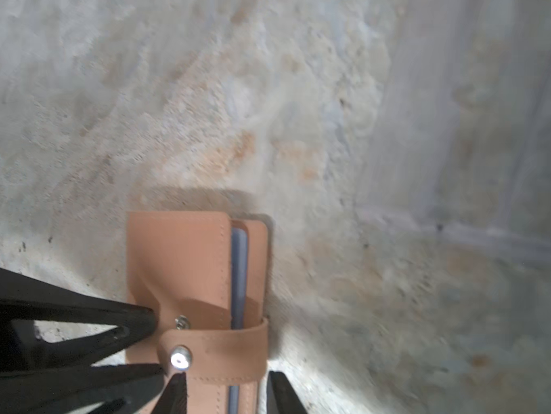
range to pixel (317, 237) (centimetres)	12.0
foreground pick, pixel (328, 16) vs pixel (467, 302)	pixel (467, 302)
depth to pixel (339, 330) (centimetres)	11.5
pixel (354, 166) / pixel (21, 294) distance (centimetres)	14.6
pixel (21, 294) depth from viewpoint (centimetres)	9.5
